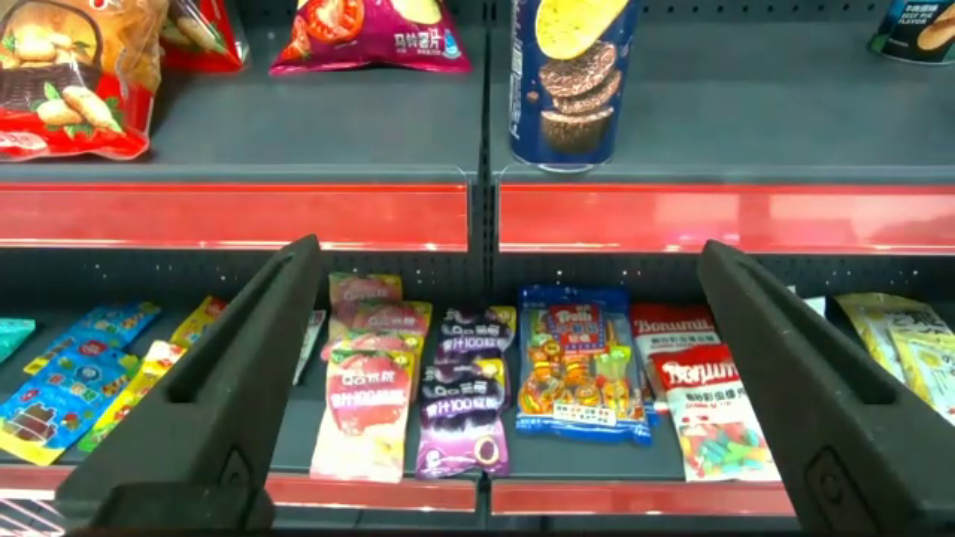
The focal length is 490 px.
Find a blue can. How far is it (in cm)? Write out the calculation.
Location: (572, 35)
Opposite edges: (510, 83), (622, 86)
Span in the image = √((622 − 510)² + (86 − 83)²) = 112 px
Actual span ≈ 6.1 cm
Distance from the camera = focal length × actual span ÷ span in the image = 490 × 6.1 ÷ 112 = 26.7 cm
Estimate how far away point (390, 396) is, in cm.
60.1
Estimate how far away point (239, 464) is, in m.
0.079
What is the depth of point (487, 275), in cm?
73.8
